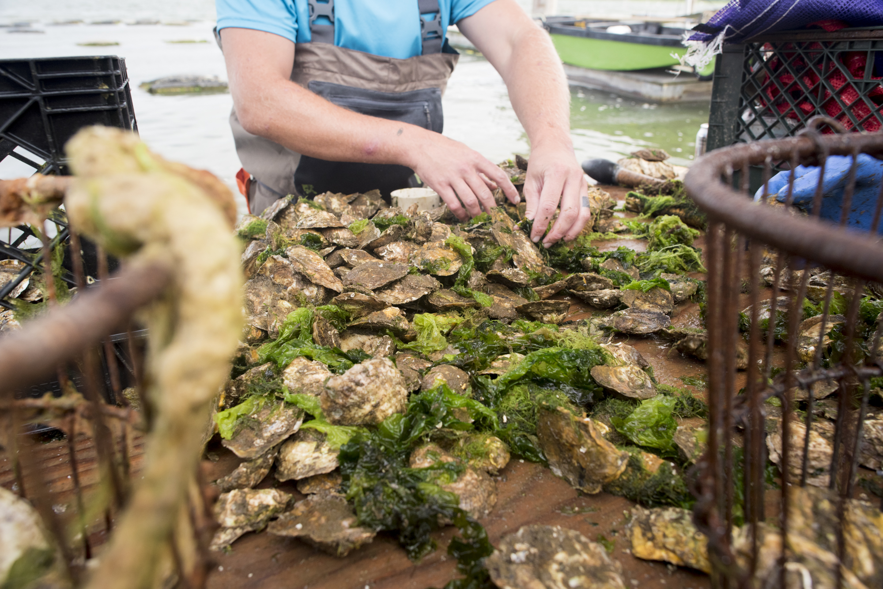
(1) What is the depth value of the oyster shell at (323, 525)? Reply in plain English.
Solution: Approximately 577 millimeters.
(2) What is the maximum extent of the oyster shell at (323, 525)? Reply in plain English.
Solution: It's about 85 millimeters long.
